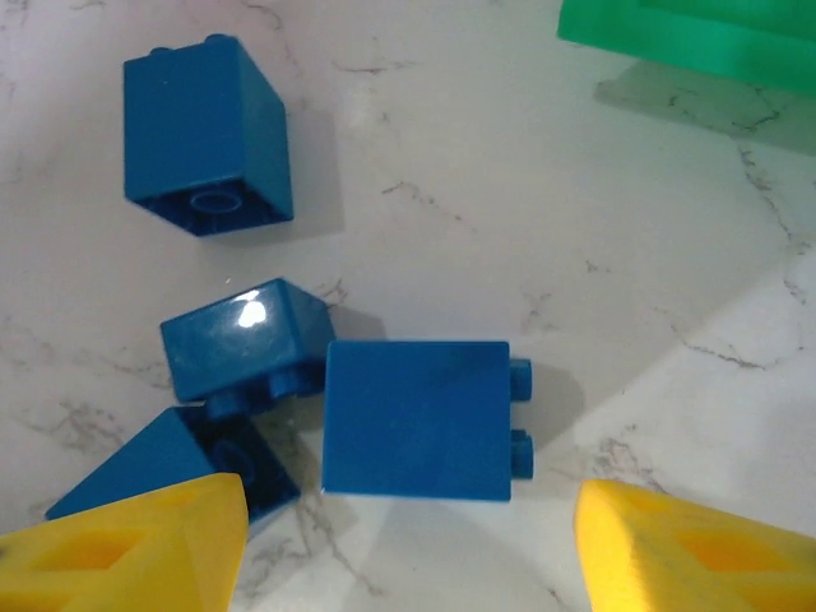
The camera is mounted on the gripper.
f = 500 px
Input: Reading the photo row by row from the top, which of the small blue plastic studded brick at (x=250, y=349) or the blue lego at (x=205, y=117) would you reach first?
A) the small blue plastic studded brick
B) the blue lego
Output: B)
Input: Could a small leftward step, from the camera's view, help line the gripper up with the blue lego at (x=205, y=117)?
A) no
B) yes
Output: B)
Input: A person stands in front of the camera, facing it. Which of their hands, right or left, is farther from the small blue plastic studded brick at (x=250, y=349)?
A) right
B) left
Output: B)
